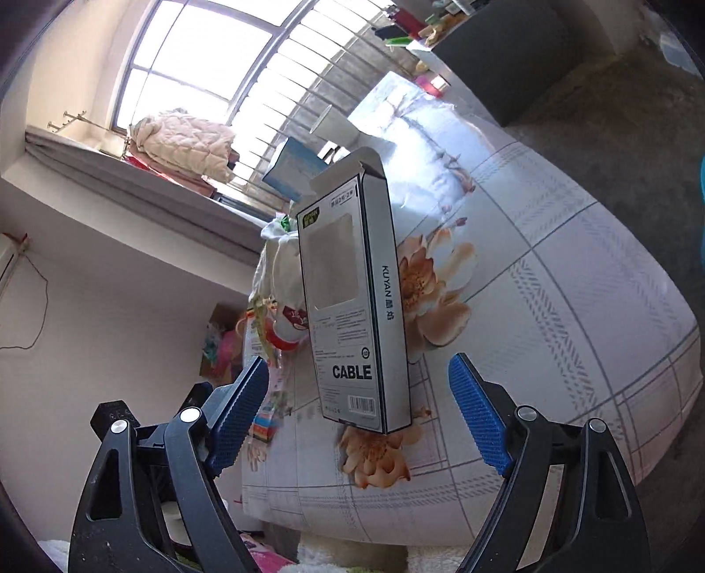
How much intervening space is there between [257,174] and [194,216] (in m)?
1.22

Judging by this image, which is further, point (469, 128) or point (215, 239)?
point (215, 239)

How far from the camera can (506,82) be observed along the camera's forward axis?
2.041 ft

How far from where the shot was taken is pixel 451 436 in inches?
5.74

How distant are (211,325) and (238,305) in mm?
251

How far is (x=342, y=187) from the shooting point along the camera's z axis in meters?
0.21

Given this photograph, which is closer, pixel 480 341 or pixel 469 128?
pixel 480 341

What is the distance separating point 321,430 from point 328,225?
20.6cm

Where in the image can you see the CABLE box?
(353, 308)

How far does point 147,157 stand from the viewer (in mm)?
1322

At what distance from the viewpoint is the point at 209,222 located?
1.29m

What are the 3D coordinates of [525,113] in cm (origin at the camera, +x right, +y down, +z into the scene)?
(59.9, -64.7, 68.3)

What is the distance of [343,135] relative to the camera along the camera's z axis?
1.585ft

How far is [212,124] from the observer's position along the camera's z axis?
5.176ft

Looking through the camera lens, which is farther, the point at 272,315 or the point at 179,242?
the point at 179,242

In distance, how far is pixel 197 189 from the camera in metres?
1.56

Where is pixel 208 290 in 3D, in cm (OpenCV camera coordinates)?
(-83.3, -0.4, 131.1)

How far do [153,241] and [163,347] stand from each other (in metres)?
0.71
